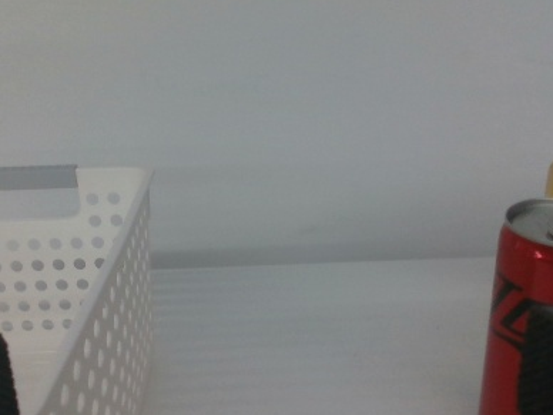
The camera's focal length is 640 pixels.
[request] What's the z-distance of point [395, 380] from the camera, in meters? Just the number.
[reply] 0.448
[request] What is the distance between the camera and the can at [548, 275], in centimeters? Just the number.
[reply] 30.2
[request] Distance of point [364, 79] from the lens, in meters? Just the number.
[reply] 0.573
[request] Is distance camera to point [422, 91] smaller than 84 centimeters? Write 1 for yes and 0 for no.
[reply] 1
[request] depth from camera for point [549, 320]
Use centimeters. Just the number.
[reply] 10.9
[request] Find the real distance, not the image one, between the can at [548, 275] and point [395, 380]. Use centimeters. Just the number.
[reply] 17.5
